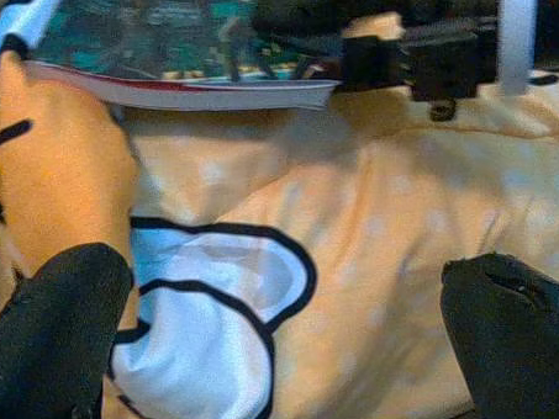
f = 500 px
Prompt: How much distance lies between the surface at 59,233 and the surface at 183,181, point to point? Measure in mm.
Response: About 64 millimetres

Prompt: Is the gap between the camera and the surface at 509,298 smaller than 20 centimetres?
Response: Yep

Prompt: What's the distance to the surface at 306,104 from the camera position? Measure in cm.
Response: About 24.0 centimetres

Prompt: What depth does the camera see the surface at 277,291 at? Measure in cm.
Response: About 24.3 centimetres

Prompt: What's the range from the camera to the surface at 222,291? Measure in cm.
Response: About 23.8 centimetres

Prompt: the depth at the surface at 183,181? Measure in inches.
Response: About 9.6 inches

